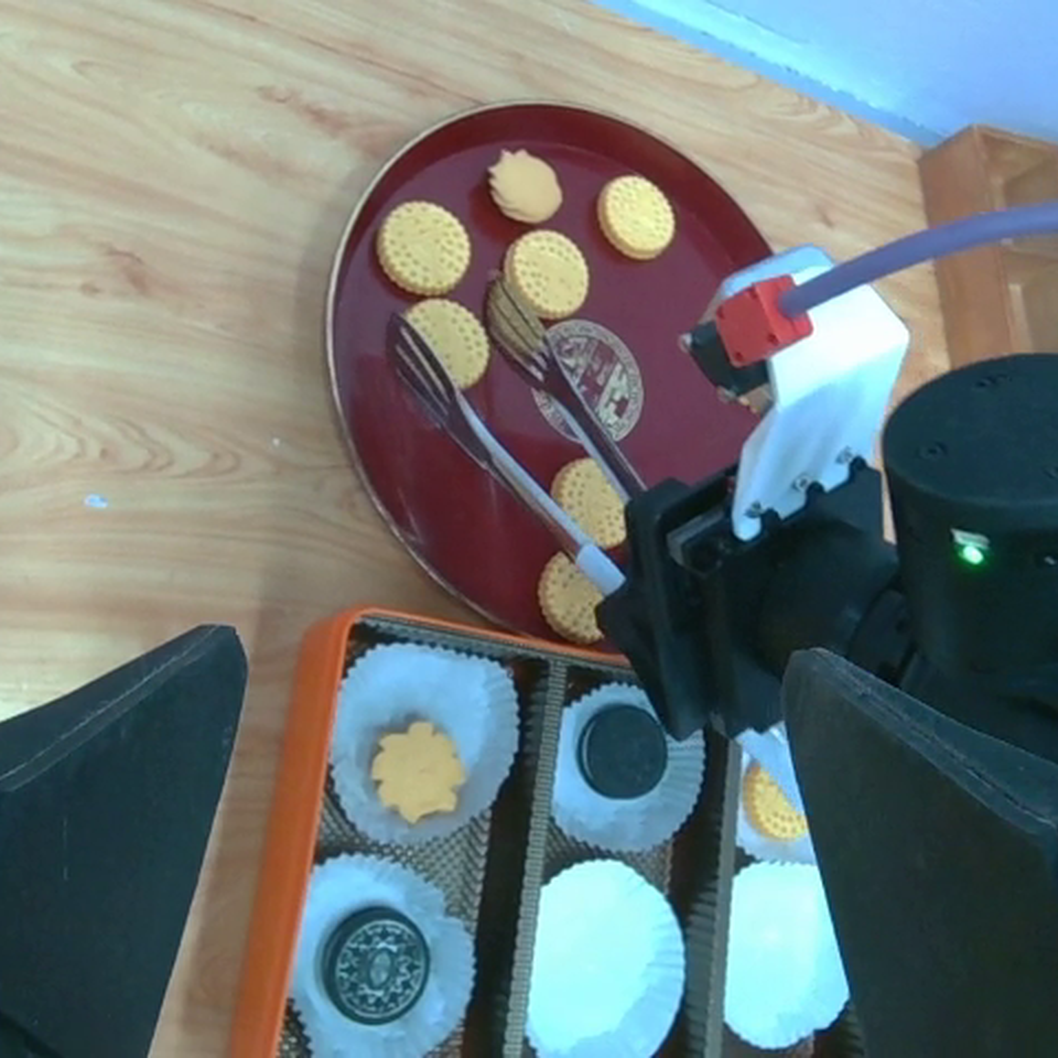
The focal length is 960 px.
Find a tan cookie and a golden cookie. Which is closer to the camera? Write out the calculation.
Tan cookie: pixel (635, 208), depth ≈ 53.9 cm
Golden cookie: pixel (422, 243), depth ≈ 47.5 cm
Depths: 47.5 < 53.9
Closer to the camera: golden cookie
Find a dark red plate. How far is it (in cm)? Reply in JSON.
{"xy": [479, 545], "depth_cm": 47.3}
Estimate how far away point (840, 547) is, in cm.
29.5
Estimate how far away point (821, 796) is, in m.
0.129
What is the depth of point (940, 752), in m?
0.097
